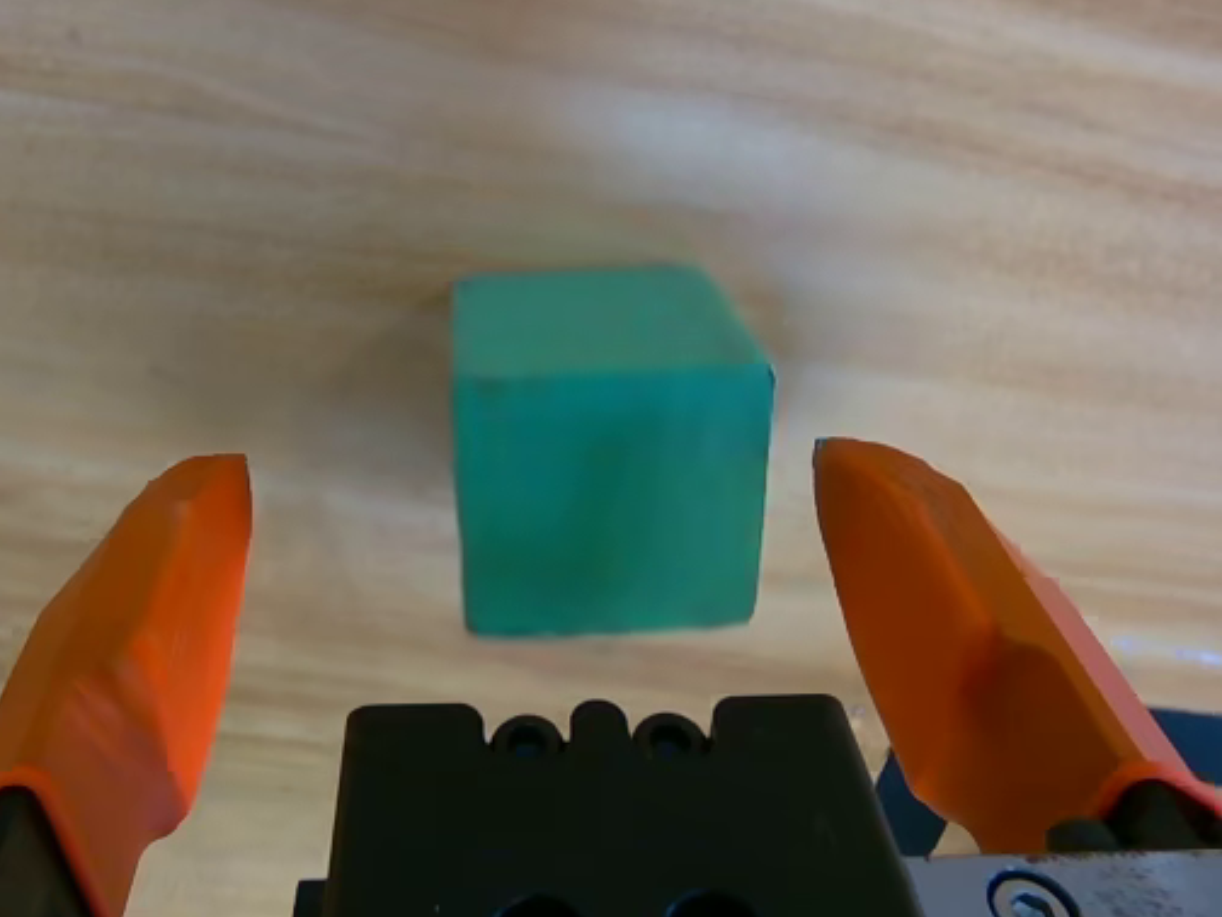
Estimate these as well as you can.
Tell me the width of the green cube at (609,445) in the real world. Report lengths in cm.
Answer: 4.0
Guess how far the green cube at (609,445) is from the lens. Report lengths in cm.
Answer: 11.9
